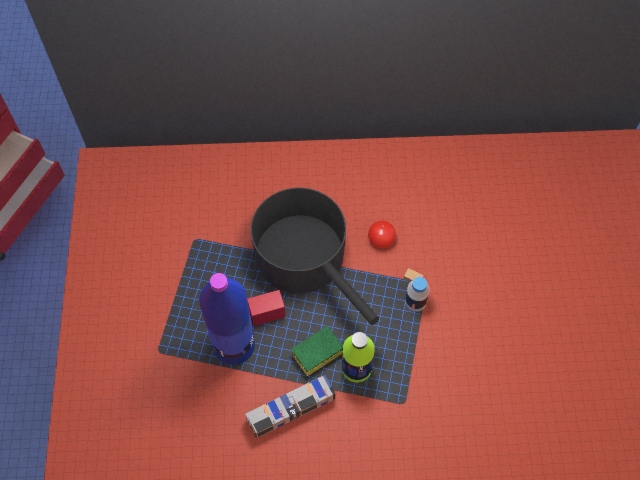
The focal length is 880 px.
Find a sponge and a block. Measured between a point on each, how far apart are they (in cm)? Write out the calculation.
Sponge: pixel (317, 350), depth ~ 179.2 cm
Block: pixel (266, 307), depth ~ 181.2 cm
Offset in the image plane ~ 13.6 cm
Depth offset = 181.2 - 179.2 = 2.0 cm
Distance = sqrt(offset in the image plane**2 + depth offset**2) = sqrt(13.6**2 + 2.0**2) = 13.7 cm
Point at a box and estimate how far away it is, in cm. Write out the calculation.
Location: (290, 406)
Opposite edges: (250, 426), (331, 386)
Span in pixels = sqrt((331 - 250)**2 + (426 - 386)**2) = 90 px
Actual span ~ 17.9 cm
Depth = focal length * actual span / span in pixels = 880 * 17.9 / 90 = 175.0 cm
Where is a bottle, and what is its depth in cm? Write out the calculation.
Location: (227, 319)
Opposite edges: (206, 323), (249, 313)
Span in pixels = sqrt((249 - 206)**2 + (323 - 313)**2) = 44 px
Actual span ~ 8.2 cm
Depth = focal length * actual span / span in pixels = 880 * 8.2 / 44 = 164.0 cm
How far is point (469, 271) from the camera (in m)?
1.913
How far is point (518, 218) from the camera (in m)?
1.975
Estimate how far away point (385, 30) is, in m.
1.844
